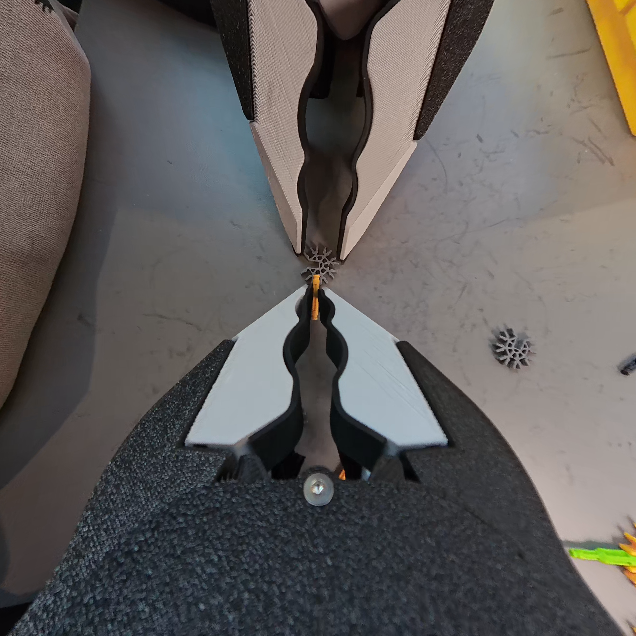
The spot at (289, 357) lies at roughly 90 mm from the camera.
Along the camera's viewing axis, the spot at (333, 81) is 166 mm out.
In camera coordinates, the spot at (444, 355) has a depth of 154 mm.
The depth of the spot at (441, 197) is 161 mm.
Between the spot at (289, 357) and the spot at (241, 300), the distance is 79 mm.
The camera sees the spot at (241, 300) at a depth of 157 mm.
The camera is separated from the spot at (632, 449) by 148 mm.
